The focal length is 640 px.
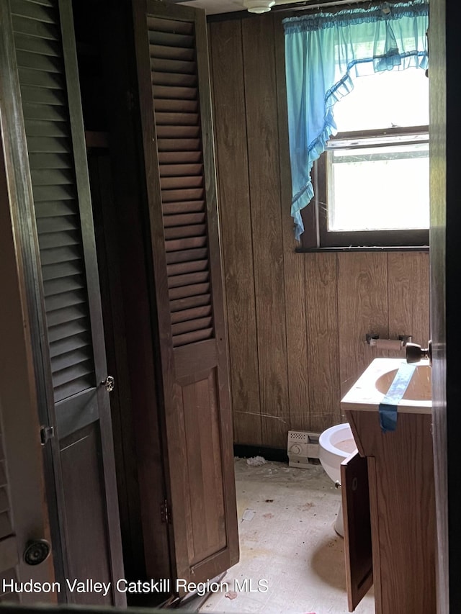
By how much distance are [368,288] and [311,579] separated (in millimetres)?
1347

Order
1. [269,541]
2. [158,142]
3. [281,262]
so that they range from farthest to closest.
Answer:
[281,262]
[269,541]
[158,142]

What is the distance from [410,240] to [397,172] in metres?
0.32

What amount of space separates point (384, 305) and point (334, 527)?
1.04 m

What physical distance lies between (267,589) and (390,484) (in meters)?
0.73

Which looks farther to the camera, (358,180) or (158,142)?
(358,180)

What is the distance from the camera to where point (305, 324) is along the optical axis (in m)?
3.23

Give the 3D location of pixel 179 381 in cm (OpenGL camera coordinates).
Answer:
(-17, -25, -216)

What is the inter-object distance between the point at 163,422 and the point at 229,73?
1.83m

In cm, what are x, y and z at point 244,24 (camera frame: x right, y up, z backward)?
(7, 134, -303)

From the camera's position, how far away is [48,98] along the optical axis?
5.15 feet

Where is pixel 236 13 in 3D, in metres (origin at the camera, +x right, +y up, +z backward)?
(0.03, 1.38, -3.01)

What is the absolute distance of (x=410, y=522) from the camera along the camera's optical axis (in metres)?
1.95

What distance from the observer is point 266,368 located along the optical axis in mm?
3352

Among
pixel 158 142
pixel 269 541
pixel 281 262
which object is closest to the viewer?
pixel 158 142

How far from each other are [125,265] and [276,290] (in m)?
1.30

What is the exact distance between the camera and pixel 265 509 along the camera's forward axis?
9.60 ft

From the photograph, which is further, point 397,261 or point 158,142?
point 397,261

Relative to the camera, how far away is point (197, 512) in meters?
2.26

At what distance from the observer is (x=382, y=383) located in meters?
2.18

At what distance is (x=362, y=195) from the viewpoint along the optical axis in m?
3.06

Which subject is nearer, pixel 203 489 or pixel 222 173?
pixel 203 489

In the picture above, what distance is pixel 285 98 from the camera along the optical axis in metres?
3.04
